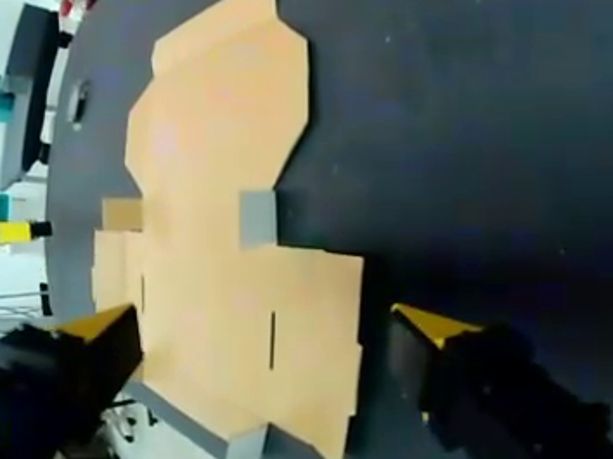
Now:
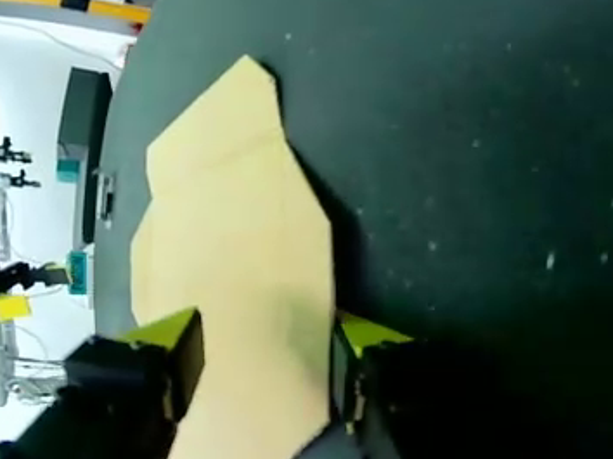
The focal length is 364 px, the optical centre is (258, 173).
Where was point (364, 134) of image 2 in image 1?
[318, 12]
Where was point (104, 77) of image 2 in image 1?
[54, 15]
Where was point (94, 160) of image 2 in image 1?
[39, 91]
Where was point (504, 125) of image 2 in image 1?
[373, 5]
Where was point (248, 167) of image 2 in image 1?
[251, 35]
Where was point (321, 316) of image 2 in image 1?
[298, 82]
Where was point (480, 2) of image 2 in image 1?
out of view
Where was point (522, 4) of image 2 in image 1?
out of view
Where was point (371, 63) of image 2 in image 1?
out of view
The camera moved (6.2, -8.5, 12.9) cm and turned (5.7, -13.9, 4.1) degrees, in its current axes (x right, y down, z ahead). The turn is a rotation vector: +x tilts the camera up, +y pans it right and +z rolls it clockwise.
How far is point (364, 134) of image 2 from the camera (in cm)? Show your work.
Same point in image 1: (318, 12)
Lens distortion: too large to triangulate
Depth ≈ 10.6 cm
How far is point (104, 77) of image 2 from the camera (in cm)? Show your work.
Same point in image 1: (54, 15)
Lens distortion: too large to triangulate
Depth ≈ 136.3 cm
